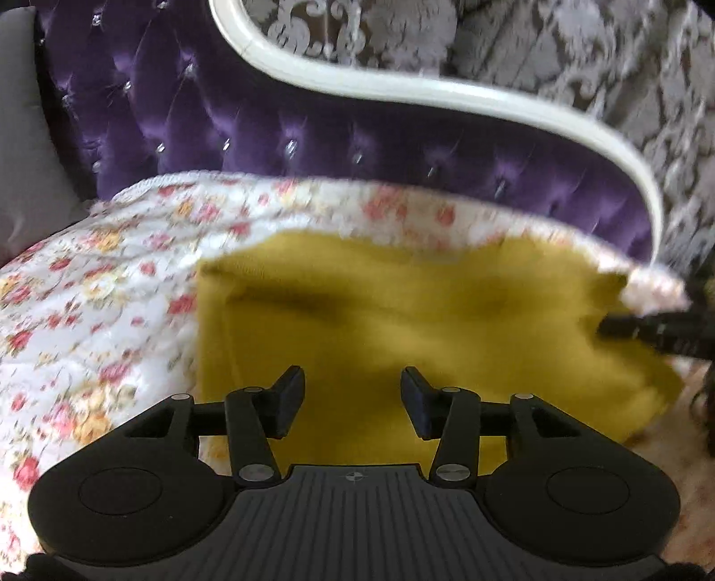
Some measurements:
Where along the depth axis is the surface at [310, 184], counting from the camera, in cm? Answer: 34.7 cm from the camera.
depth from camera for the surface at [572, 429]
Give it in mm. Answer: It's about 66 mm away.
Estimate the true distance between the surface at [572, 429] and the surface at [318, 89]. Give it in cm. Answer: The distance is about 44.6 cm.
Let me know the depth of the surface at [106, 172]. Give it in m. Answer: The surface at [106, 172] sits about 0.355 m away.
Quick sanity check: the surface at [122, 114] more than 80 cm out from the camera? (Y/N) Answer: N
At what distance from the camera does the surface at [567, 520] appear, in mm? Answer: Somewhere near 39 mm.
